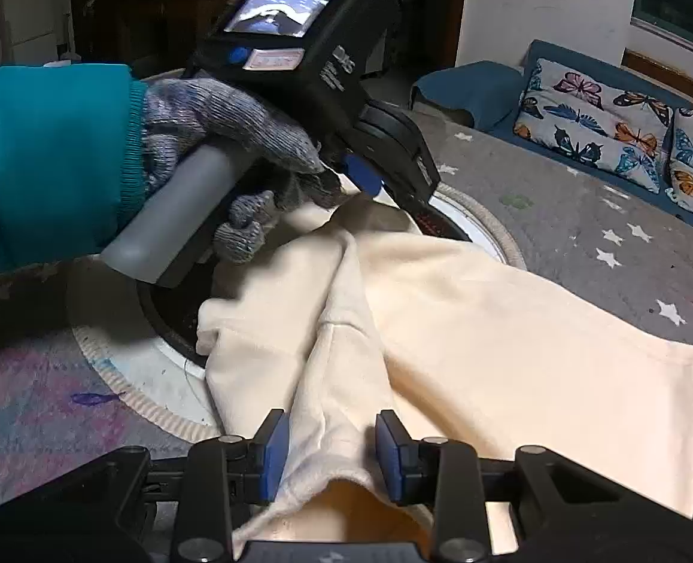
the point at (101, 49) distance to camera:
322.9 centimetres
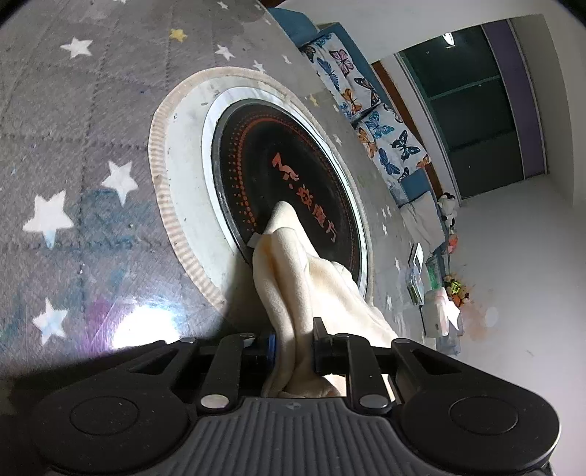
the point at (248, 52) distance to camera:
25.2 centimetres
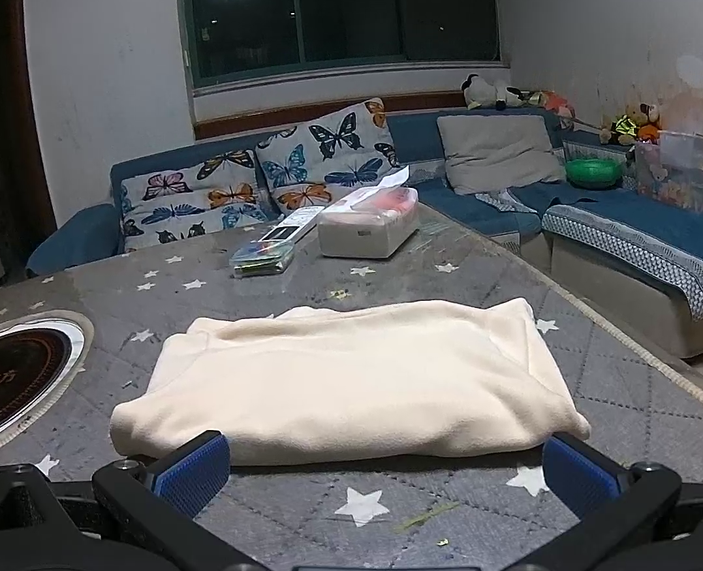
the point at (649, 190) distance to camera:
173.5 centimetres
